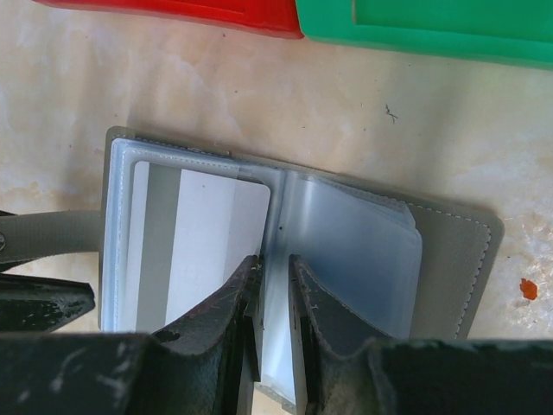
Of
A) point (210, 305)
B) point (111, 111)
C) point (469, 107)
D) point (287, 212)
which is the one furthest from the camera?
point (111, 111)

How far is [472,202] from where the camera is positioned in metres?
0.12

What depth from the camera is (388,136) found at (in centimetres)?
13.0

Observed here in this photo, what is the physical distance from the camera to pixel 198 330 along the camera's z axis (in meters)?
0.07

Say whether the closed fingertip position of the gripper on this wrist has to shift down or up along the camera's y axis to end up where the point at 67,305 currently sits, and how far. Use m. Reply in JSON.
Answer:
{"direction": "down", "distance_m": 0.021}

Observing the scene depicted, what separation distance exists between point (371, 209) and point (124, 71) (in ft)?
0.42

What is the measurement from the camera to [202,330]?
0.07m

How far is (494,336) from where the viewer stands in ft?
0.41

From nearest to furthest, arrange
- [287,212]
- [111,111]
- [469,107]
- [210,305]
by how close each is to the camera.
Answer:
[210,305] < [469,107] < [287,212] < [111,111]

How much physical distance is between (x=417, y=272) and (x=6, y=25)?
0.24m

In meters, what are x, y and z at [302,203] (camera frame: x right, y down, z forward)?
(0.010, -0.001, 0.146)

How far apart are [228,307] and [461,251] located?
8.4cm

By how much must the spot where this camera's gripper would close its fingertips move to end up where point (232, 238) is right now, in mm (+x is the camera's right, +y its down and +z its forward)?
(-17, -9, 1)

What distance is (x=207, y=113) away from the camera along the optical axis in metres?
0.16

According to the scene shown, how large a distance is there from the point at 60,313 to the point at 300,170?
0.392 feet

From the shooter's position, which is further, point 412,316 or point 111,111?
point 111,111

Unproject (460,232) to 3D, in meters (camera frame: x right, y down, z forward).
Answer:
(0.063, 0.008, 0.125)

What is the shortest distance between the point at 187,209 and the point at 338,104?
0.232ft

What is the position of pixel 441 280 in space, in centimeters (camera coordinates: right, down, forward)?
(5.9, 2.6, 13.0)

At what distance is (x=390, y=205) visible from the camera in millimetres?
133

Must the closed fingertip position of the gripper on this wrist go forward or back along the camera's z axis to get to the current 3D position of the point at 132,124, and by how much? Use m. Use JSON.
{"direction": "forward", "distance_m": 0.029}

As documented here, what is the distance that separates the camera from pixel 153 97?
0.558 feet

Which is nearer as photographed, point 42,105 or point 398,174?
point 398,174

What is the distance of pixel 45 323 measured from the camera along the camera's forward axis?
0.524 feet

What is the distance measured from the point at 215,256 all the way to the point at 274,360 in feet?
0.18

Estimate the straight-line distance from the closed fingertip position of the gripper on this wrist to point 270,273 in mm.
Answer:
9

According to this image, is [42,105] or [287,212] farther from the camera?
[42,105]
